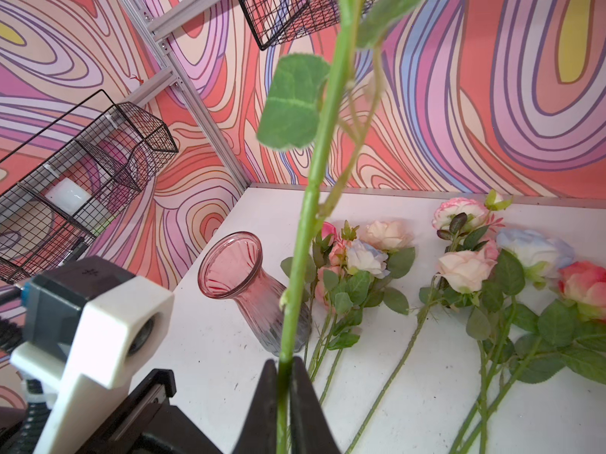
Does the spot at pixel <191, 281> or the spot at pixel <52, 287> sit farther from the camera?
The spot at pixel <191, 281>, I'd say.
When you look at this picture and think about how far things are from the camera, which would you say is nearer, the spot at pixel <163, 160> or the spot at pixel <392, 387>?
The spot at pixel <392, 387> is in front.
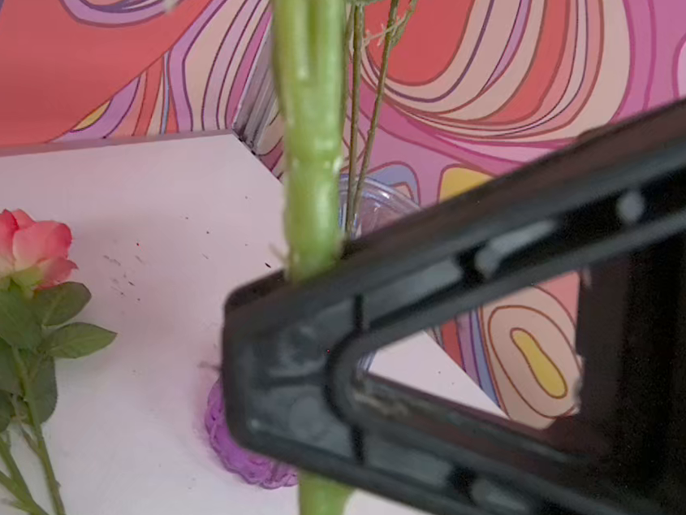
Does the spot at pixel <335, 361> or the spot at pixel <632, 0> sit farther from the camera?
The spot at pixel <632, 0>, I'd say.
When you look at this picture and think about how far things are from the camera, which would you say is nearer, the spot at pixel <567, 222> or the spot at pixel <112, 13>?
The spot at pixel <567, 222> is in front.
